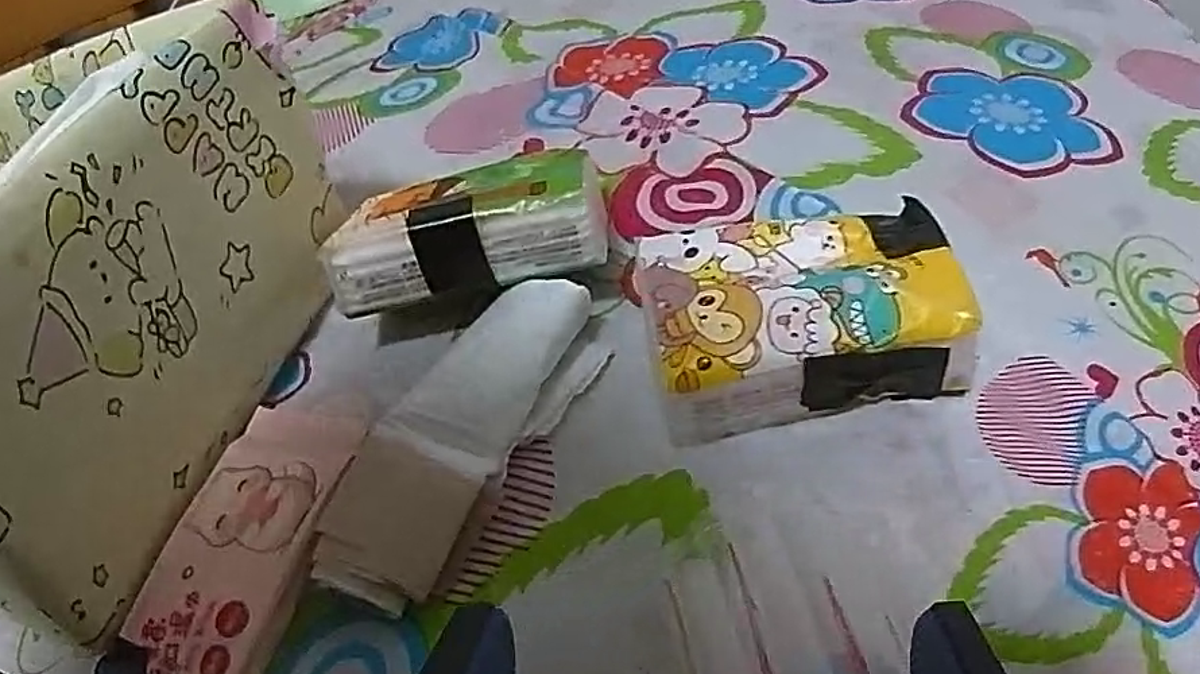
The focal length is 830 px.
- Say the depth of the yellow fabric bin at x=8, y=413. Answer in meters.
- 0.119 meters
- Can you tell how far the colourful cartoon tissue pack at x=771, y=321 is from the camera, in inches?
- 6.9 inches
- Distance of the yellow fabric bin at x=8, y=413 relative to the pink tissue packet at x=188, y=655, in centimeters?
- 6.4 centimeters
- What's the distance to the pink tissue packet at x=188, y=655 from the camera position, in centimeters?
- 14.8 centimeters
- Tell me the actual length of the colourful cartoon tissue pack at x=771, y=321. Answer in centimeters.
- 7.2 centimeters
